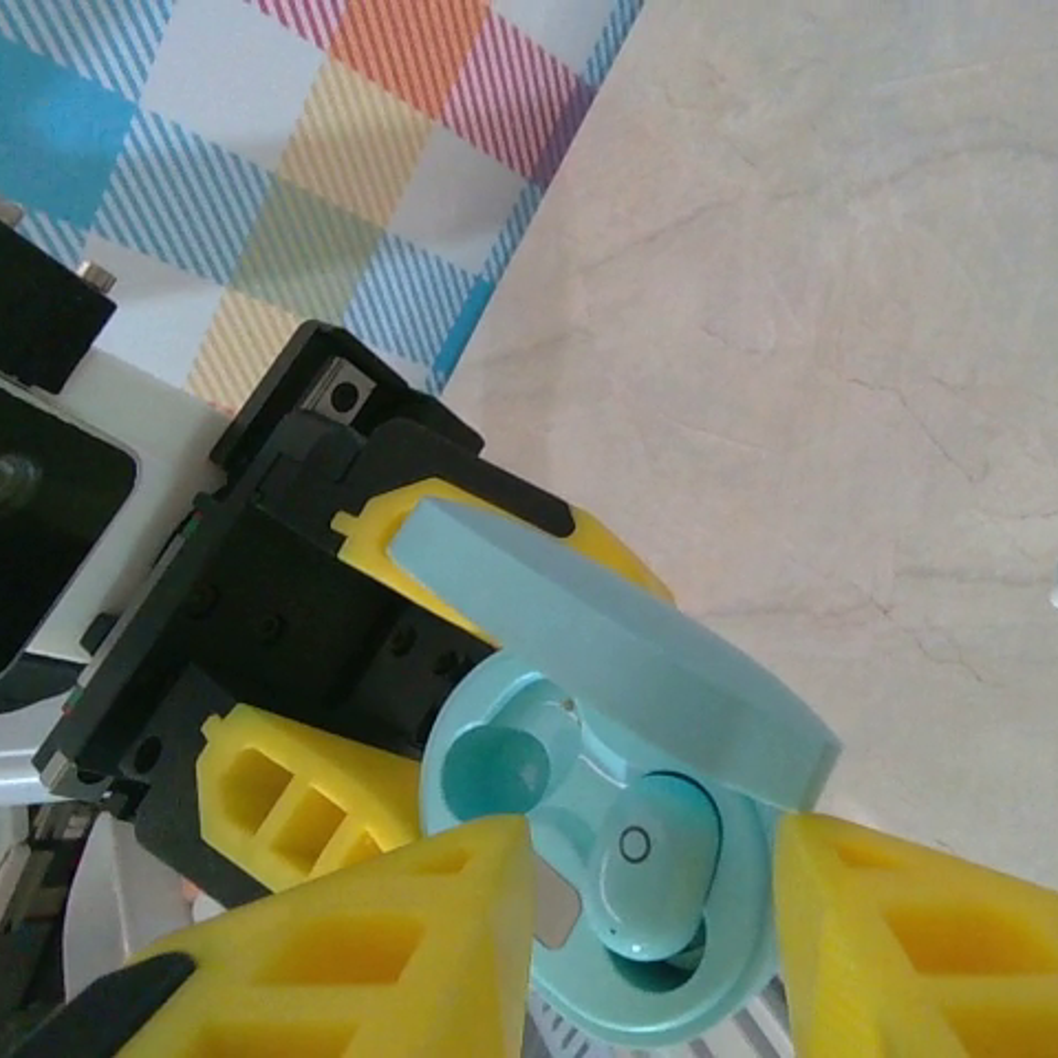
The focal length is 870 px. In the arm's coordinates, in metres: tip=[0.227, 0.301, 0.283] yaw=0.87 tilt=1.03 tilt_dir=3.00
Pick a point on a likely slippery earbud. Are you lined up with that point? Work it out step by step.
Likely slippery earbud: pixel (660, 836)
Where the gripper would land if it went straight down: (704, 857)
Gap right in the image: about -0.004 m
Gap up in the image: about 0.002 m
Image right, in the arm's axes = (cos(yaw), sin(yaw)) = (cos(0.87), sin(0.87)) = (0.645, 0.764)
Image up, in the arm's axes = (-sin(yaw), cos(yaw)) = (-0.764, 0.645)
Move = gap right * image right + gap up * image up = -0.004 * (0.645, 0.764) + 0.002 * (-0.764, 0.645) = (-0.004, -0.002) m
Target = tip + move = (0.227, 0.301) + (-0.004, -0.002) = (0.223, 0.299) m
Distance to move = sqrt((-0.004)^2 + (-0.002)^2) = 0.004 m
Lined up (within 0.02 m)? 0.004 < 0.02, so yes
